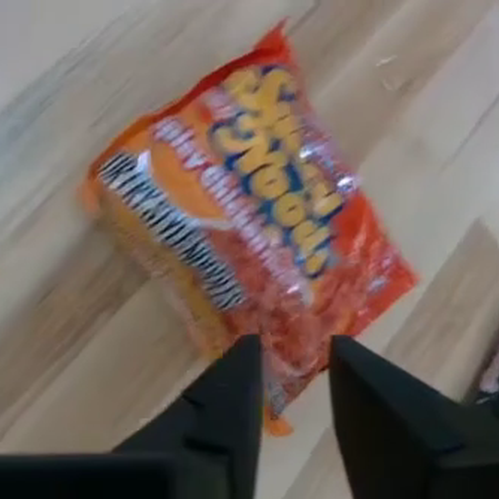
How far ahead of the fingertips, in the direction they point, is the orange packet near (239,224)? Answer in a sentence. To be level with the orange packet near (239,224), the gripper must still advance 8 cm.
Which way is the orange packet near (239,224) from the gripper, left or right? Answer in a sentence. With the gripper as reference, the orange packet near (239,224) sits to the left.
